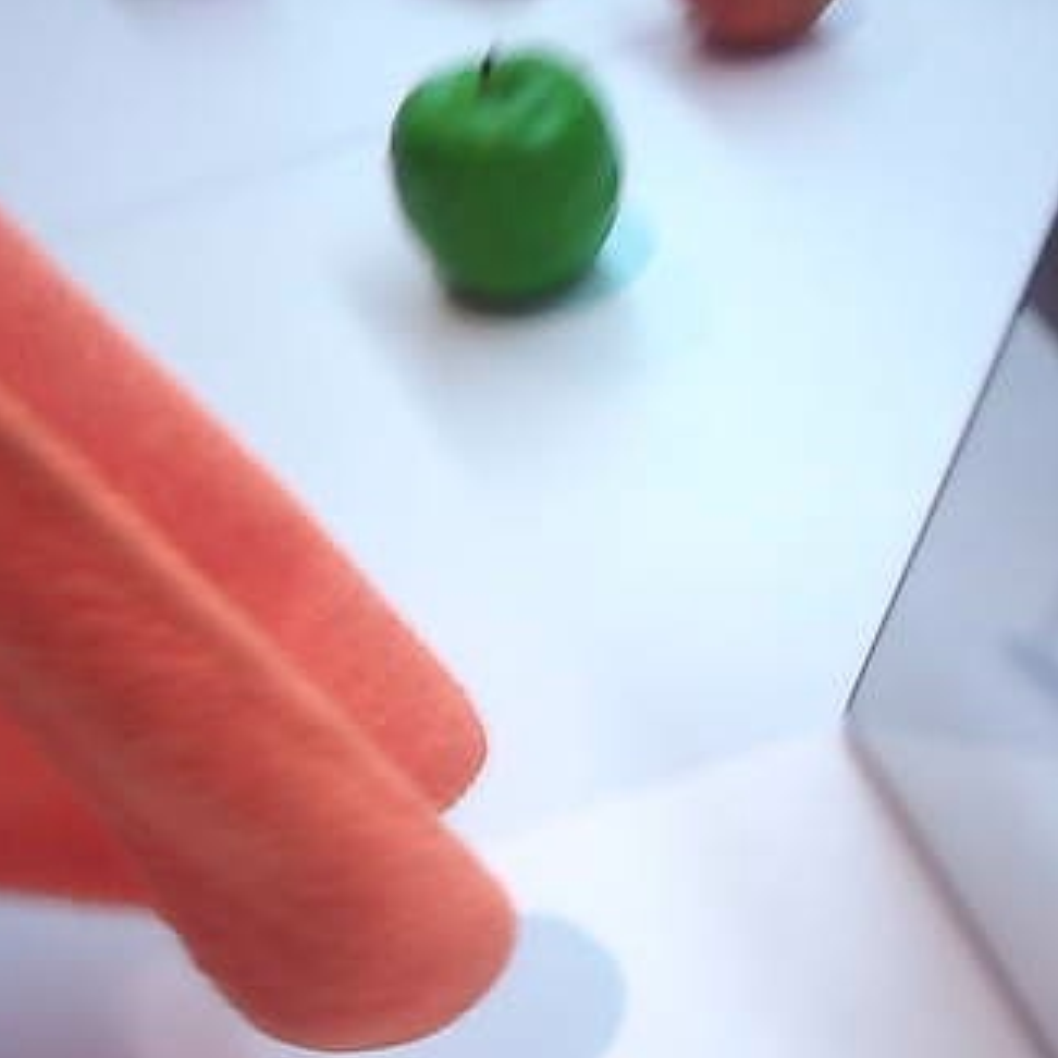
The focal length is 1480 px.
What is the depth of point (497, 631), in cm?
42.6
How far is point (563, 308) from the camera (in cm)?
51.8
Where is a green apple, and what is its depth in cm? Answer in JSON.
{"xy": [501, 145], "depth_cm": 47.6}
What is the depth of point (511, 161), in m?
0.478
